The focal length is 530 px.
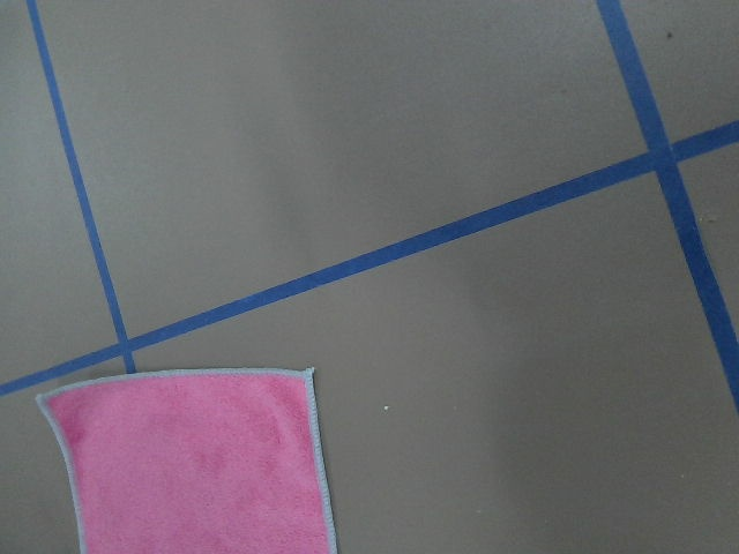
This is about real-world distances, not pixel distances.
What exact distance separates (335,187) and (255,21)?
131 mm

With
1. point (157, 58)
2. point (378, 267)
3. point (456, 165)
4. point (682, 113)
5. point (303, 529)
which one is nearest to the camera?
point (682, 113)

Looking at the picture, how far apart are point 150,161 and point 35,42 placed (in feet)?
0.548

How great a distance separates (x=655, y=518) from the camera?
28.4 centimetres

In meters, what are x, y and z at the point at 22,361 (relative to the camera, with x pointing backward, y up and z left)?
(-0.475, -0.078, 0.311)

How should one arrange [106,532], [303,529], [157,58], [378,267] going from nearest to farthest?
[378,267] → [303,529] → [157,58] → [106,532]

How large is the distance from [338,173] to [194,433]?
22.3 centimetres

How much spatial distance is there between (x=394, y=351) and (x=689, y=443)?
0.549 feet

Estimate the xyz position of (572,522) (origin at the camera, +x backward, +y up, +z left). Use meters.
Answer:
(-0.301, -0.140, -0.114)

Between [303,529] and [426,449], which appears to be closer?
[426,449]

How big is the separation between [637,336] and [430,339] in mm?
115

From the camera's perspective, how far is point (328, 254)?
1.152 feet

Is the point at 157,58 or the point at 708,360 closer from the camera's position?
the point at 708,360

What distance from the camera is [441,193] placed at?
0.319m

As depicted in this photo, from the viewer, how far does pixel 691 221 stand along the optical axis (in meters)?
0.270

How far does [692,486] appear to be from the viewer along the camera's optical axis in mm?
276

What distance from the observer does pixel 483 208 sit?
1.019 feet

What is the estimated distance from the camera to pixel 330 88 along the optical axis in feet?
1.131

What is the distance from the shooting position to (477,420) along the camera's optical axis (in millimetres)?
319

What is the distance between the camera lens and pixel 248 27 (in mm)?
367

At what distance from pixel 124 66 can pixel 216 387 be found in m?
0.258

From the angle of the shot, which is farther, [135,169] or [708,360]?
[135,169]

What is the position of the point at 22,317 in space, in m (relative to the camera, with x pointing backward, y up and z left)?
(-0.473, -0.038, 0.309)
